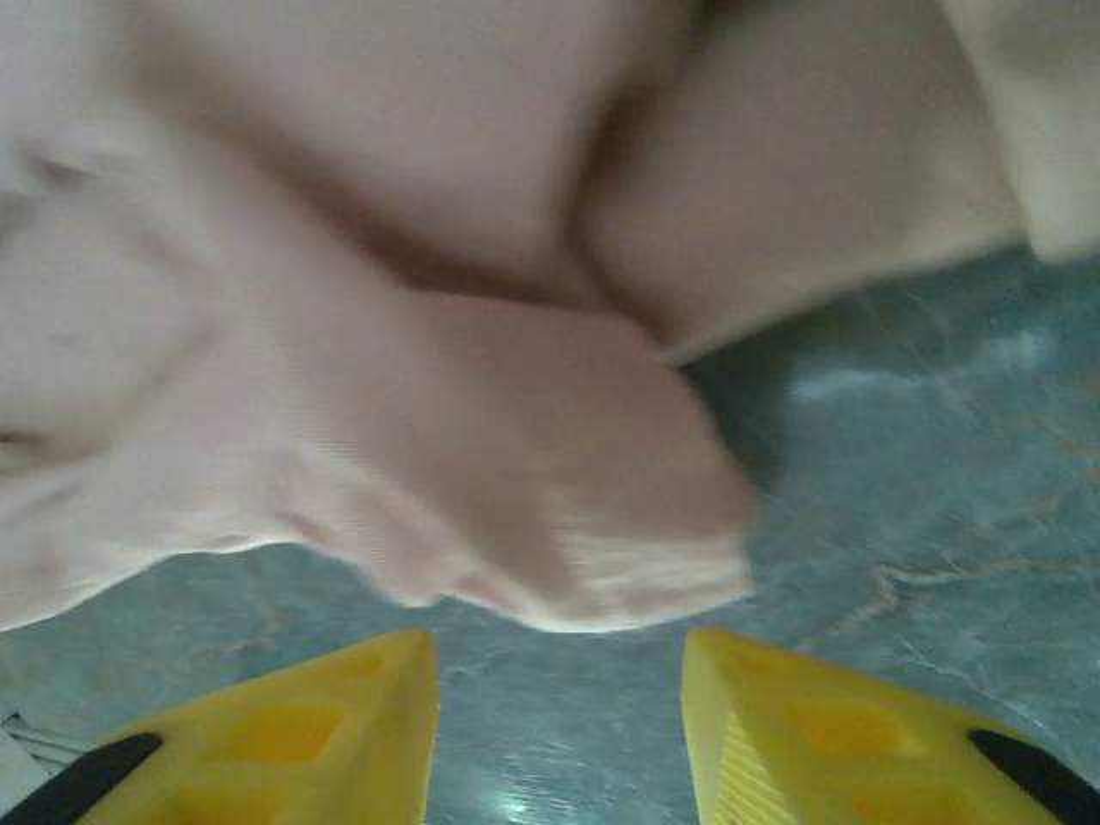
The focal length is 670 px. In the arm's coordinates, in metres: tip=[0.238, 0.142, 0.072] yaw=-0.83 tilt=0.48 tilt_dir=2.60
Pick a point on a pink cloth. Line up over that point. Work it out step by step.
Pink cloth: pixel (238, 368)
Where the gripper would land: (617, 559)
Error right in the picture ≈ -0.098 m
Error up in the picture ≈ 0.004 m
Picture right, in the arm's axes = (cos(yaw), sin(yaw)) = (cos(-0.83), sin(-0.83)) = (0.675, -0.738)
Picture up, in the arm's axes = (-sin(yaw), cos(yaw)) = (0.738, 0.675)
Move = error right × picture right + error up × picture up = -0.098 × (0.675, -0.738) + 0.004 × (0.738, 0.675) = (-0.063, 0.075) m
New position = tip + move = (0.238, 0.142) + (-0.063, 0.075) = (0.175, 0.217) m
Length of the move = √((-0.063)² + 0.075²) = 0.098 m
Already lined up (within 0.02 m)? 0.098 ≥ 0.02, so no
